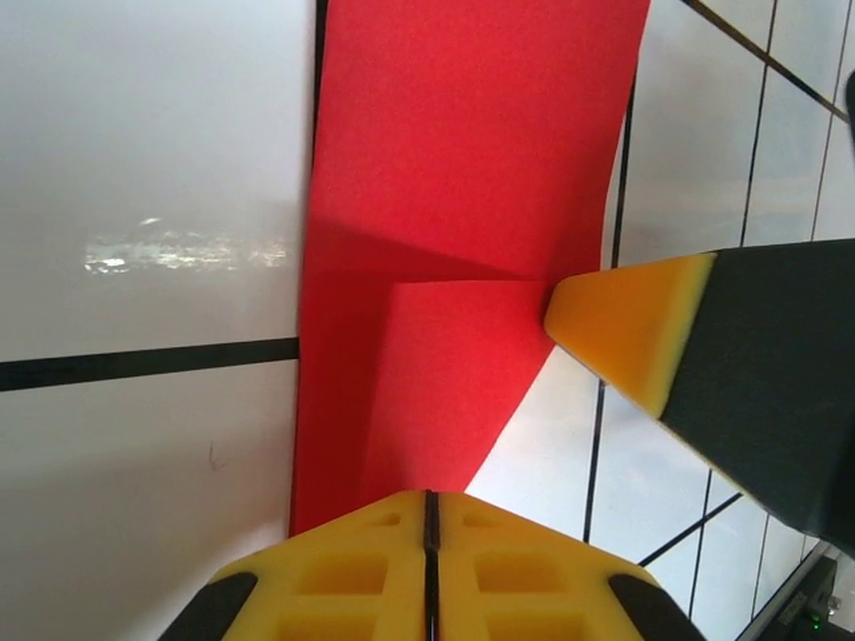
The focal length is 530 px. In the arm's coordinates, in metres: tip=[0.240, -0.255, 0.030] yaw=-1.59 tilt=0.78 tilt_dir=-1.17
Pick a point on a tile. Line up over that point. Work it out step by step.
Tile: at (155, 119)
Going straight down, the gripper lands at: (364, 475)
Error right in the image ≈ -0.035 m
Error up in the image ≈ 0.066 m
Image right, in the arm's axes = (cos(yaw), sin(yaw)) = (cos(-1.59), sin(-1.59)) = (-0.019, -1.000)
Image up, in the arm's axes = (-sin(yaw), cos(yaw)) = (1.000, -0.019)
Move = error right × image right + error up × image up = -0.035 × (-0.019, -1.000) + 0.066 × (1.000, -0.019) = (0.067, 0.034) m
Goal = tip + move = (0.240, -0.255) + (0.067, 0.034) = (0.307, -0.221) m
Length of the move = √(0.067² + 0.034²) = 0.075 m
Already lined up (within 0.02 m)? 0.075 ≥ 0.02, so no
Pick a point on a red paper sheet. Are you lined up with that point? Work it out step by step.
Red paper sheet: at (470, 116)
Going straight down, the gripper lands at: (364, 475)
Error right in the image ≈ 0.029 m
Error up in the image ≈ 0.075 m
Image right, in the arm's axes = (cos(yaw), sin(yaw)) = (cos(-1.59), sin(-1.59)) = (-0.019, -1.000)
Image up, in the arm's axes = (-sin(yaw), cos(yaw)) = (1.000, -0.019)
Move = error right × image right + error up × image up = 0.029 × (-0.019, -1.000) + 0.075 × (1.000, -0.019) = (0.074, -0.030) m
Goal = tip + move = (0.240, -0.255) + (0.074, -0.030) = (0.314, -0.285) m
Length of the move = √(0.074² + (-0.030)²) = 0.080 m
Lined up (within 0.02 m)? 0.080 ≥ 0.02, so no
